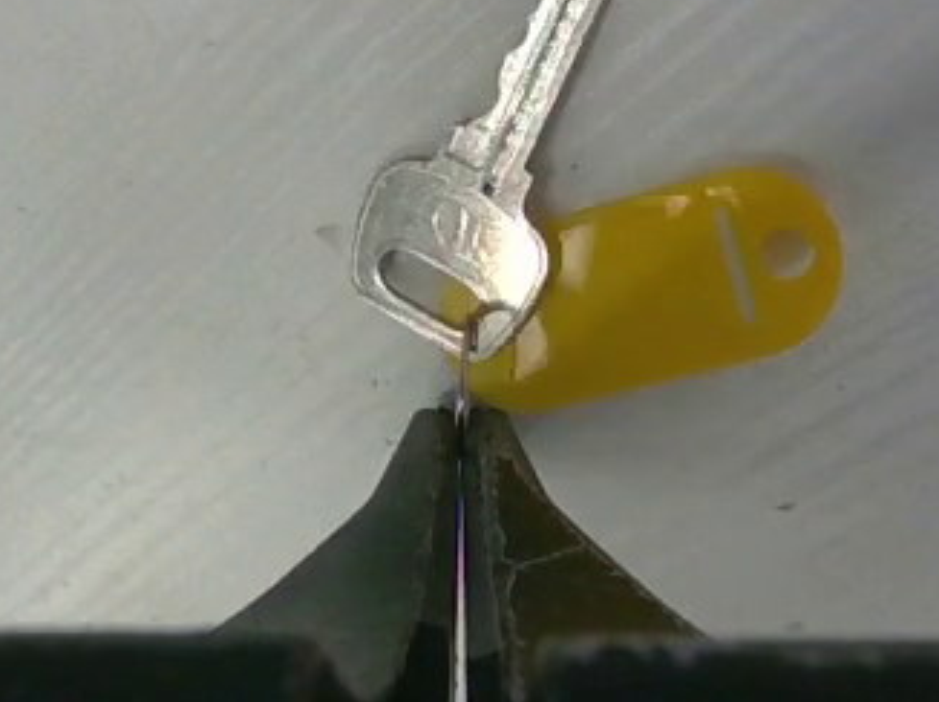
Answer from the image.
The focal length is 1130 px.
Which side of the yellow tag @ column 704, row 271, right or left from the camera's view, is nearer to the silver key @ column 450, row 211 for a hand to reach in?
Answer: Left.
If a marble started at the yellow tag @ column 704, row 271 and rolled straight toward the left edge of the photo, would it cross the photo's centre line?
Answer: Yes.
